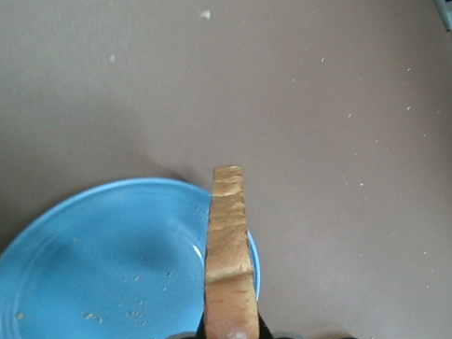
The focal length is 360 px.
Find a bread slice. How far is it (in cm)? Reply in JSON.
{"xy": [230, 298], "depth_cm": 11.7}
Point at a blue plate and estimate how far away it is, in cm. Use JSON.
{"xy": [104, 273], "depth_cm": 25.9}
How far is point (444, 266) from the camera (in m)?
0.517
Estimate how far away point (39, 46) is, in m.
0.221
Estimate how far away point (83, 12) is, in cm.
22.9
